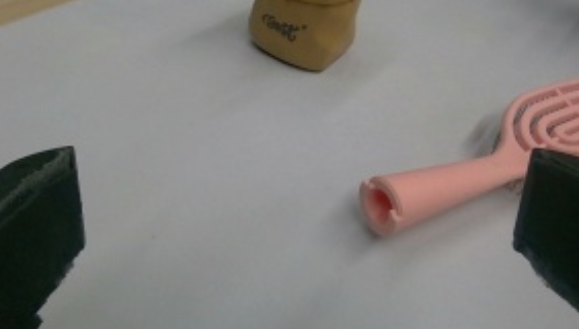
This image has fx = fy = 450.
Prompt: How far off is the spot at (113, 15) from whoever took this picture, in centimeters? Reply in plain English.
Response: Relative to the camera, the spot at (113, 15) sits at a depth of 37.9 cm.

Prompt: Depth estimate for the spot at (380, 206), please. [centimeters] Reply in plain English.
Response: Seen from the camera, the spot at (380, 206) lies at a depth of 24.0 cm.

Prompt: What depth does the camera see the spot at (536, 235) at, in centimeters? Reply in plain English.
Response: In camera coordinates, the spot at (536, 235) has a depth of 8.7 cm.

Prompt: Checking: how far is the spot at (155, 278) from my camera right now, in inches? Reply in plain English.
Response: The spot at (155, 278) lies at roughly 8.5 in from the camera.

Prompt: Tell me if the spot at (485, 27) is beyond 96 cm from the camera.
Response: No.

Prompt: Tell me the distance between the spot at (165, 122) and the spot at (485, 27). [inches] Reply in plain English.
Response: The spot at (165, 122) and the spot at (485, 27) sit about 12.8 in from each other.

